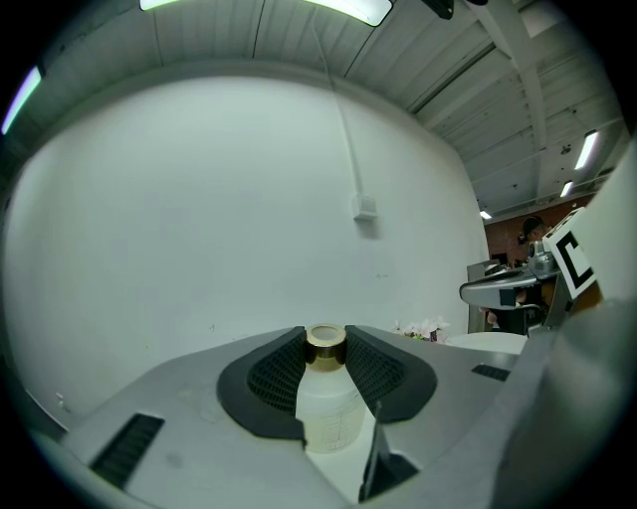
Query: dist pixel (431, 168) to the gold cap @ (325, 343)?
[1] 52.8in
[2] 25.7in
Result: [1] 52.8in
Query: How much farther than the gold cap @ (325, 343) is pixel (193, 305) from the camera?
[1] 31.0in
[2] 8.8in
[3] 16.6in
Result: [2] 8.8in
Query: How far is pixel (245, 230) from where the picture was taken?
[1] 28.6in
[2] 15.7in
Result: [2] 15.7in
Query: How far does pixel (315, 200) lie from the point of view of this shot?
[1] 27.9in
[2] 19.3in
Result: [2] 19.3in
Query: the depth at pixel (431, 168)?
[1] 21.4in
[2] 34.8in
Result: [2] 34.8in
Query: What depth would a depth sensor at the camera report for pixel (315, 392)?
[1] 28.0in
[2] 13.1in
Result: [2] 13.1in
